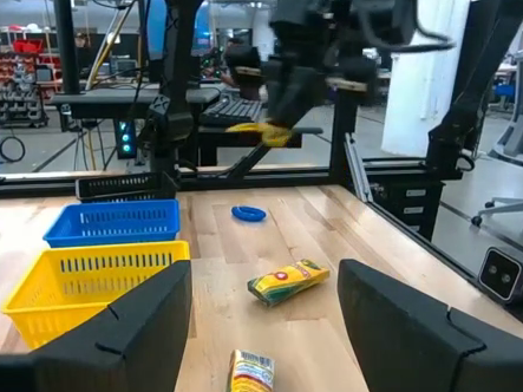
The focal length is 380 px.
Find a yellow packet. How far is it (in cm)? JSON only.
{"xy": [252, 367], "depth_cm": 28.7}
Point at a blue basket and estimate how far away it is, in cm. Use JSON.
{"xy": [92, 224], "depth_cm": 53.2}
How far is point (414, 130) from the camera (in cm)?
354.9
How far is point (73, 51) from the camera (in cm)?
111.6
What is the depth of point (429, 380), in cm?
6.7
